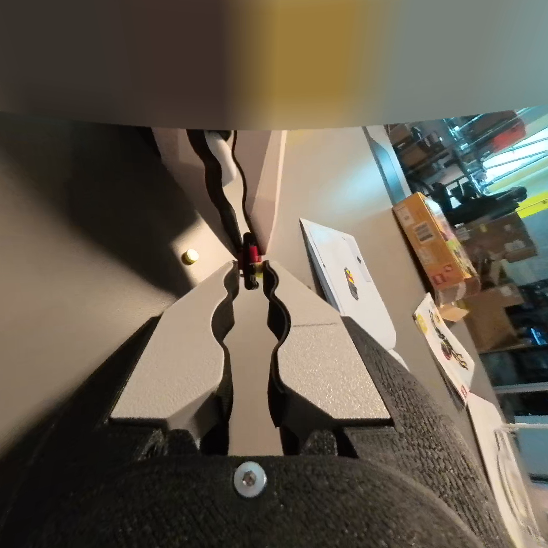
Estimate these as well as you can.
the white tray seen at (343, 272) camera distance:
27.5 cm.
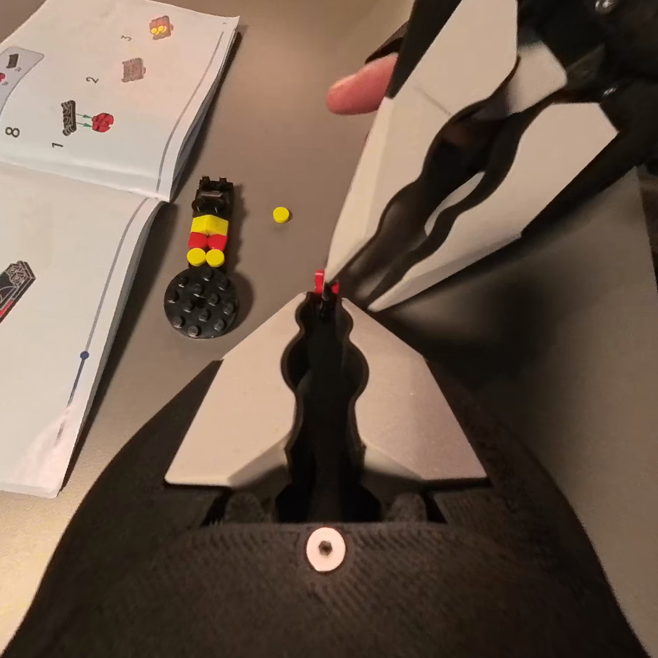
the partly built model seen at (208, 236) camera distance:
15.0 cm.
